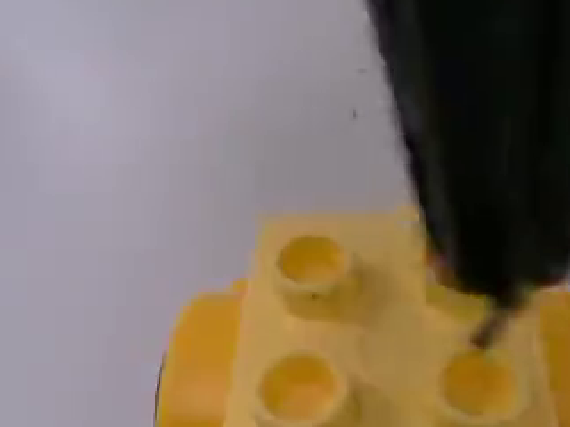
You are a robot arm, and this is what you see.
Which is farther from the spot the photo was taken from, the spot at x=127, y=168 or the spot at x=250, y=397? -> spot at x=127, y=168
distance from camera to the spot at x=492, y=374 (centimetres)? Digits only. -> 6.6
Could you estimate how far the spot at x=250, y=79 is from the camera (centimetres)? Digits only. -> 18.5
